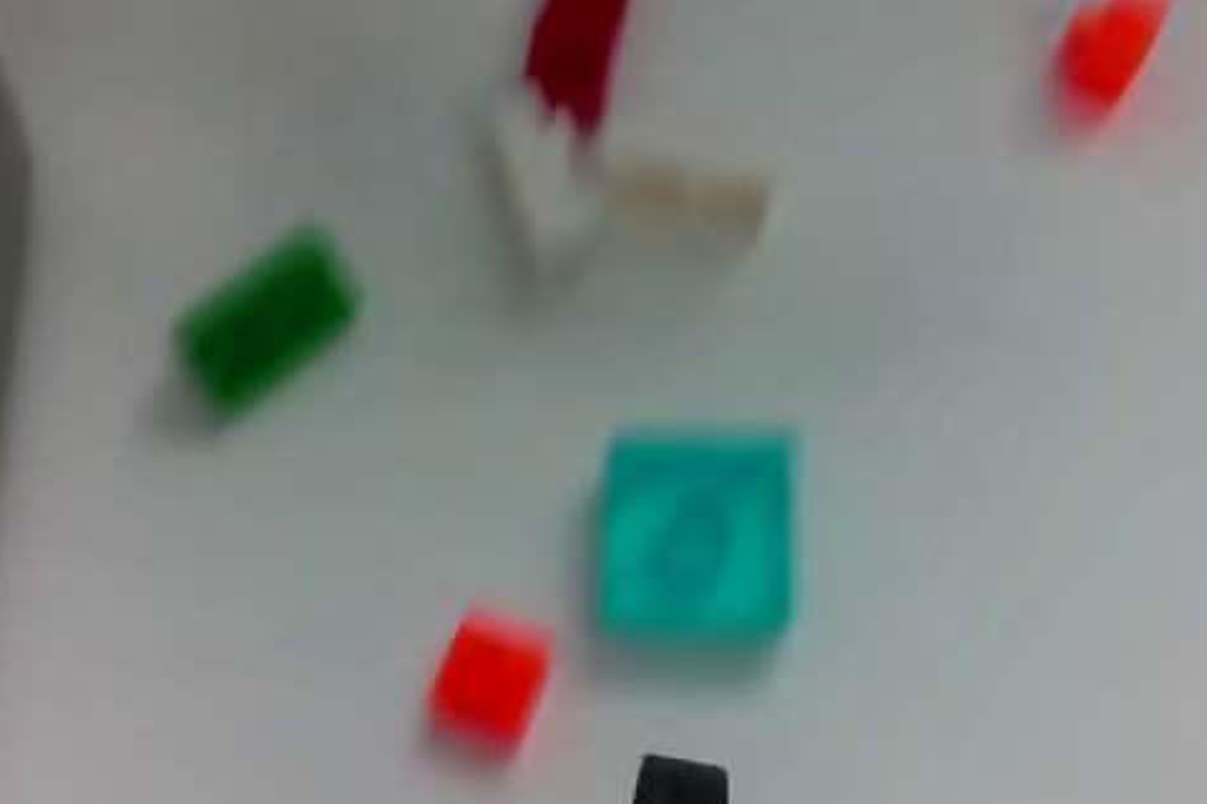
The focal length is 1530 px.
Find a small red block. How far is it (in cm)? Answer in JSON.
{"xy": [494, 677], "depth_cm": 25.8}
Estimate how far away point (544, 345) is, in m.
0.277
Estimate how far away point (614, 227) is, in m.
0.293
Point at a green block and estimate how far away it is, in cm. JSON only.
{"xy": [267, 320], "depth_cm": 28.8}
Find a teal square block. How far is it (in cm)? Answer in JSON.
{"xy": [695, 541], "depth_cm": 26.4}
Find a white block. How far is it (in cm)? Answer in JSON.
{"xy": [619, 209], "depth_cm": 29.5}
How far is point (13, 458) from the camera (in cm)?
27.8
